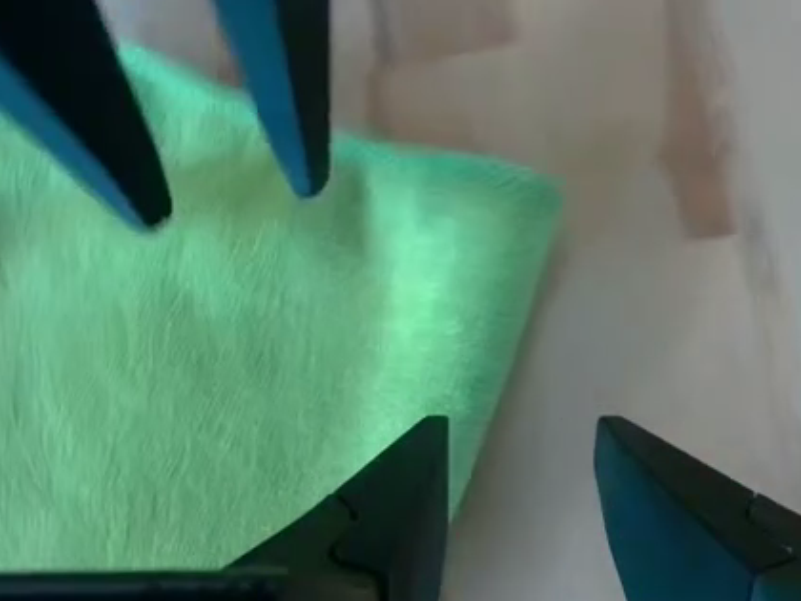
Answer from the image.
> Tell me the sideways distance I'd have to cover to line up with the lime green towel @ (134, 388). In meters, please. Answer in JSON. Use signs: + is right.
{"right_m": -0.100}
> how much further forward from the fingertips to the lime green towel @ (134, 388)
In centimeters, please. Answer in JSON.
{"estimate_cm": 5.1}
